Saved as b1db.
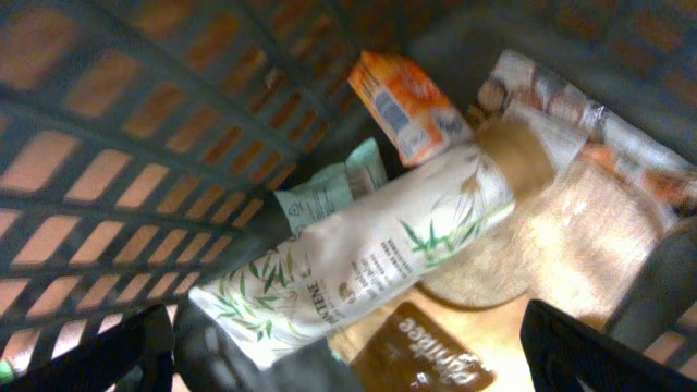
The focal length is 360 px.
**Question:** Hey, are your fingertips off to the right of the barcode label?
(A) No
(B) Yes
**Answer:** (A) No

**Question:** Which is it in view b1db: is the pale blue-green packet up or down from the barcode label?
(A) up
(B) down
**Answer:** (B) down

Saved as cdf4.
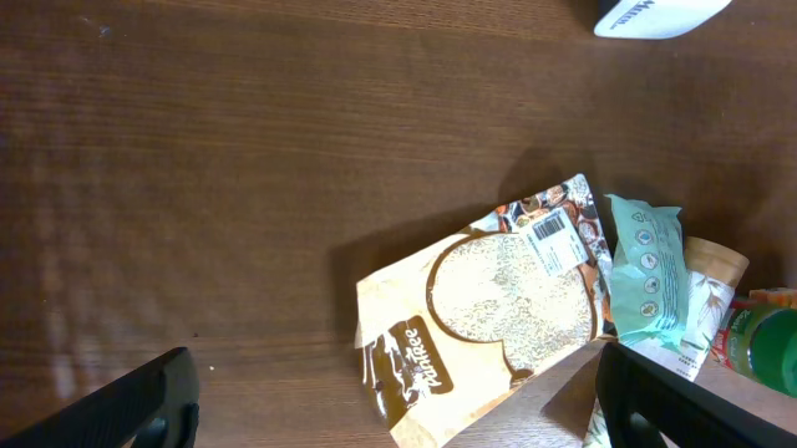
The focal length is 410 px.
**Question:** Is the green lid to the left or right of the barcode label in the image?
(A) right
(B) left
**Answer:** (A) right

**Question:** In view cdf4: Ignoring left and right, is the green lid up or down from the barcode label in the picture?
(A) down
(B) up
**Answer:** (A) down

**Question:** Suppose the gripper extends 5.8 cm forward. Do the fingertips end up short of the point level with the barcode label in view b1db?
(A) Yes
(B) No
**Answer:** (A) Yes

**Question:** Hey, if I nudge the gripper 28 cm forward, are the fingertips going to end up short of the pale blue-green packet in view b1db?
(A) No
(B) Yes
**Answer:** (A) No

